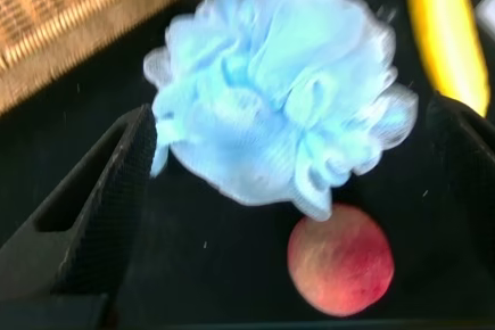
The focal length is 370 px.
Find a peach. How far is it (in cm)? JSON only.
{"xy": [340, 256], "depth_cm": 22.6}
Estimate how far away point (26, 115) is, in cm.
26.2
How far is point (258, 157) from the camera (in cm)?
18.2
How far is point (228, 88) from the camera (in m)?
0.173
